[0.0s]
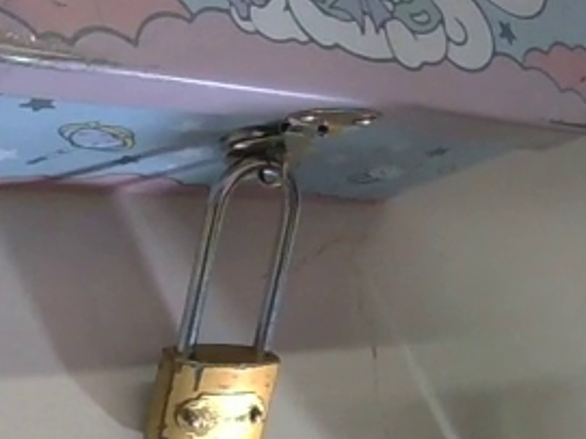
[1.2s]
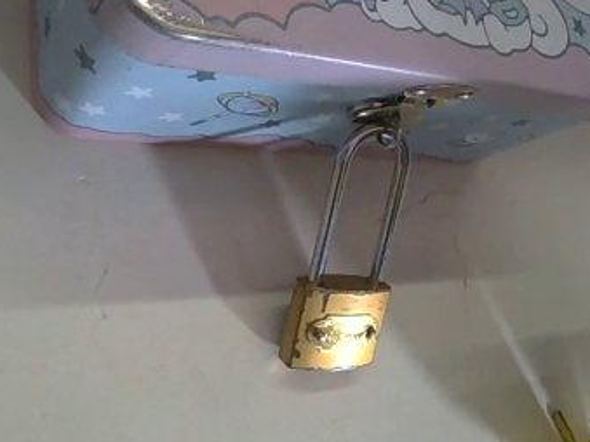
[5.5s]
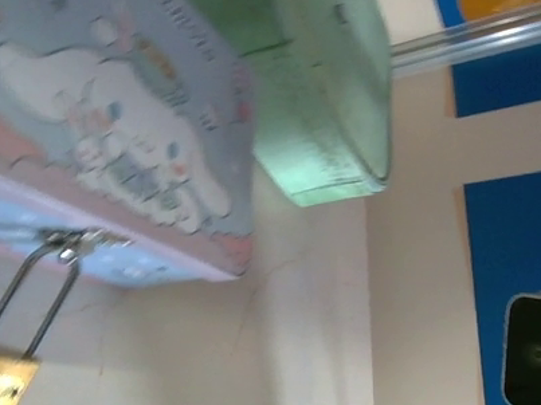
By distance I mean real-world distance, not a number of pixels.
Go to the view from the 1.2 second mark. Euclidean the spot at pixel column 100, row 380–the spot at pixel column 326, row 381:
7.0 cm
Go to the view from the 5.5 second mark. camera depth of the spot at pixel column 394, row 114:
85.3 cm
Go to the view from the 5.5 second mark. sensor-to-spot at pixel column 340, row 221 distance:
63.2 cm
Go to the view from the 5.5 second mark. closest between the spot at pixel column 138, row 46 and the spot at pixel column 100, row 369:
The spot at pixel column 138, row 46
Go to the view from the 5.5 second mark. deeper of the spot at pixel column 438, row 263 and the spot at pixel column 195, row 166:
The spot at pixel column 438, row 263
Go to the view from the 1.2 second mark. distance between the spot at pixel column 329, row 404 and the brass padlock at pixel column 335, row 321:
3.2 cm
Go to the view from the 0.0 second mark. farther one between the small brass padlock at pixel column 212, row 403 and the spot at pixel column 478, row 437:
The spot at pixel column 478, row 437
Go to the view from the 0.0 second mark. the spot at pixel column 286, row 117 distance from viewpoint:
17.6 cm
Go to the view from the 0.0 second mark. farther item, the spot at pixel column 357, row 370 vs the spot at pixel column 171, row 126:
The spot at pixel column 357, row 370
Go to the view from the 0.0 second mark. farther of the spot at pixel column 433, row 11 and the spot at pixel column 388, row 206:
The spot at pixel column 388, row 206
